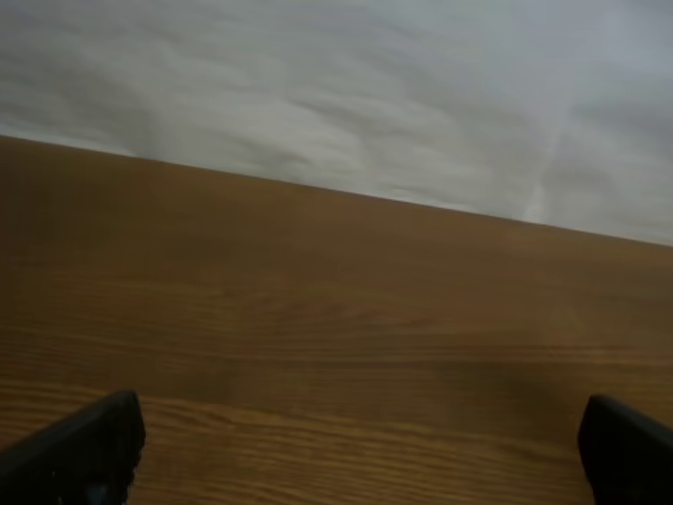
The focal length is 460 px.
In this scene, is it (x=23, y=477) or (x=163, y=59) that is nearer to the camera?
(x=23, y=477)

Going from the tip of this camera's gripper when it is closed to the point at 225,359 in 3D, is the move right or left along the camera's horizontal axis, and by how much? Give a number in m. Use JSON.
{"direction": "left", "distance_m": 0.087}

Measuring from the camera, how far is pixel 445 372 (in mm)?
360

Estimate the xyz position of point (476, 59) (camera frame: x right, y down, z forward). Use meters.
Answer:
(0.169, -0.233, 0.541)

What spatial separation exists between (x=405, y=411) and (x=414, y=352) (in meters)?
0.063

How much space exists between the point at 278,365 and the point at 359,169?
0.354 metres

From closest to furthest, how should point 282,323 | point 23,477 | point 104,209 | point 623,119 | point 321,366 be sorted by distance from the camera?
point 23,477, point 321,366, point 282,323, point 104,209, point 623,119

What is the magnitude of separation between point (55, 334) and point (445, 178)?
0.485 meters

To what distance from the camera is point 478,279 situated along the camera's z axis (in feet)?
1.614

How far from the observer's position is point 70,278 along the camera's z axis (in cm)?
39.9

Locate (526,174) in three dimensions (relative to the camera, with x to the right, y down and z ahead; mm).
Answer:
(262, -107, 613)

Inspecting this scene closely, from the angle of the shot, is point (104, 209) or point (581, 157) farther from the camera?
point (581, 157)

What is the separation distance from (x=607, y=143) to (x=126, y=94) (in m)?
0.631

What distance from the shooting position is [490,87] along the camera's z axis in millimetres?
557

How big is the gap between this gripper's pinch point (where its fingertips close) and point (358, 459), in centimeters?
21.0

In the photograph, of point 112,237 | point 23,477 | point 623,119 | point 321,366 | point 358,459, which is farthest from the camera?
point 623,119

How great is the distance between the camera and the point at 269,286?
1.401ft

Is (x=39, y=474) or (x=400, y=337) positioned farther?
(x=400, y=337)

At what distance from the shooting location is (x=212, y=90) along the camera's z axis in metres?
0.585

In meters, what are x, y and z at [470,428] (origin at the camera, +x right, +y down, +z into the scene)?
(0.095, 0.124, 0.315)

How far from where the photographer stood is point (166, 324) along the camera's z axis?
36.6cm

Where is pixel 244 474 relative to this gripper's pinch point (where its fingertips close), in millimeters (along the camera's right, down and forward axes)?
(-58, 94, 171)

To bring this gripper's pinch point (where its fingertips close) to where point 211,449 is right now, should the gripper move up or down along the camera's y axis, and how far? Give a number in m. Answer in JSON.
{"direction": "down", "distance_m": 0.084}

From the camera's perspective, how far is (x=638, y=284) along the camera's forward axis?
1.758 ft

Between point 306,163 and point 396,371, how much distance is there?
1.179ft

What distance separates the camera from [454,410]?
0.328m

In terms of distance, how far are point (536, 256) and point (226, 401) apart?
42.2 centimetres
